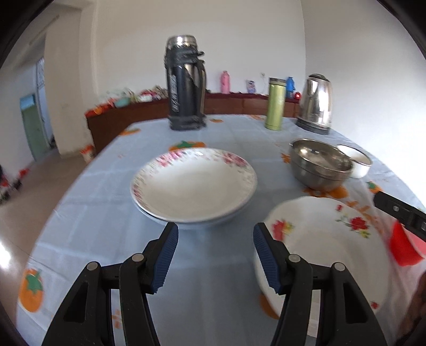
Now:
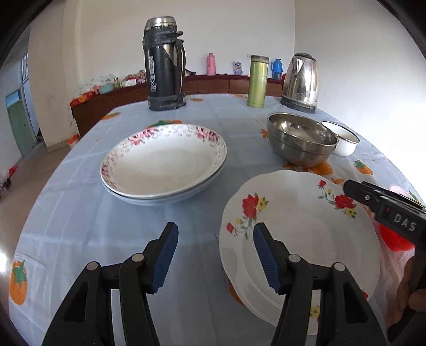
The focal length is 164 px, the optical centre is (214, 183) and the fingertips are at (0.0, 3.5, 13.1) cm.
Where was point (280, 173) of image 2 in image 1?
[303, 200]
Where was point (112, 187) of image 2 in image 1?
[145, 208]
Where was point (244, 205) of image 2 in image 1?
[274, 230]
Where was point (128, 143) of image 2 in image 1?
[156, 164]
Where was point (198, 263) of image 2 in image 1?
[232, 282]
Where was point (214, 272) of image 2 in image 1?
[247, 291]
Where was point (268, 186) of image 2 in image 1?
[293, 212]
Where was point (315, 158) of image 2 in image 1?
[332, 183]
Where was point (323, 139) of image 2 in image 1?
[340, 165]
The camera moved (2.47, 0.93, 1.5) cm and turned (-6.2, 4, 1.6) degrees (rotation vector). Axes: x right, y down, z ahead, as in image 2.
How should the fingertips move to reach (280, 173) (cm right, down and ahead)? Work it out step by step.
Match in image 1: (303, 200)
Lens distortion: too large to triangulate
Depth ≈ 18.4 cm
Right of the camera ≈ 7.8 cm
Down from the camera ≈ -1.1 cm
From the fingertips = (right, down, depth) − fingertips = (7.8, -1.1, 18.4) − (0.0, 3.5, 13.1) = (7.8, -4.6, 5.3) cm
Is that point where the fingertips would close? no
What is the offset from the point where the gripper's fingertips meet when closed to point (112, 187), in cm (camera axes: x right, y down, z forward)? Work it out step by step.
Match in image 1: (145, 208)
Lens distortion: too large to triangulate
Depth ≈ 15.3 cm
Right of the camera ≈ -11.1 cm
Down from the camera ≈ 0.4 cm
From the fingertips = (right, down, depth) − fingertips = (-11.1, 0.4, 15.3) − (0.0, 3.5, 13.1) = (-11.1, -3.1, 2.2) cm
Is that point where the fingertips would close? no
